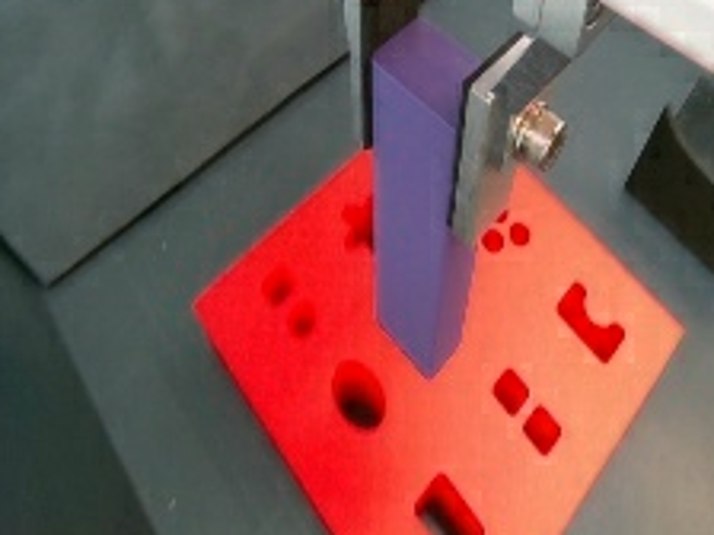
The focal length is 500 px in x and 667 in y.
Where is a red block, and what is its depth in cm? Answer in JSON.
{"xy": [447, 495], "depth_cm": 29.7}
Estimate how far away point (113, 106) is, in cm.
37.9
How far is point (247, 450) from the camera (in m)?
0.33
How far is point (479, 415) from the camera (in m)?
0.30
